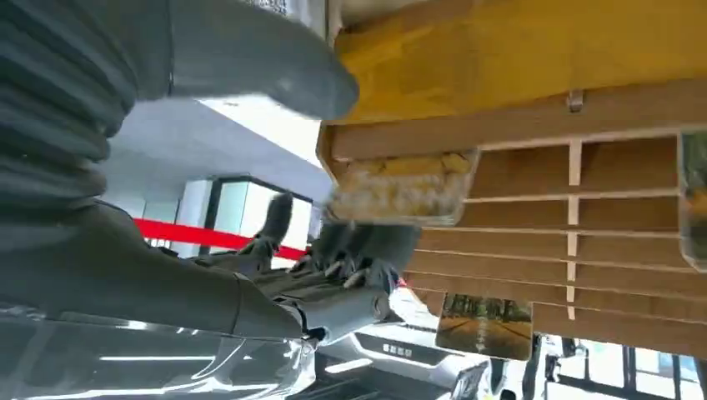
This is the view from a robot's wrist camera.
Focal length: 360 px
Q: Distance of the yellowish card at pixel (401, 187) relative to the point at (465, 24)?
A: 7 cm
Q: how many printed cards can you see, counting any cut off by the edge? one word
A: three
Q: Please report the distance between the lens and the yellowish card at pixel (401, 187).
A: 14 cm
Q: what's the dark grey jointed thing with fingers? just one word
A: hand
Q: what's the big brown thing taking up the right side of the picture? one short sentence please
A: it's a rack with rows of slots.
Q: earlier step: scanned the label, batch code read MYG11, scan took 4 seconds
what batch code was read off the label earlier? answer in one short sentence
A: the batch code was MYG11.
